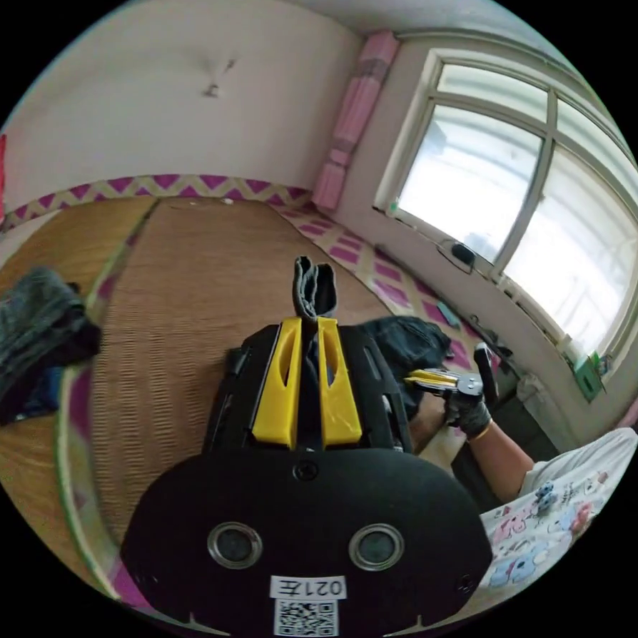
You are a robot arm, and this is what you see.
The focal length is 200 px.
the point at x=447, y=387 distance from lens: 32.9 centimeters
depth reading for the point at x=186, y=436: 23.1 centimeters
the point at x=153, y=351 distance from viewpoint: 30.5 centimeters
depth to the point at x=335, y=414: 6.8 centimeters
distance from camera to the point at x=254, y=369: 8.3 centimeters
camera range to the point at x=321, y=198: 150.8 centimeters
the point at x=262, y=206 distance to camera: 135.0 centimeters
the point at x=186, y=436 to the point at x=153, y=351 straight line: 18.0 centimeters
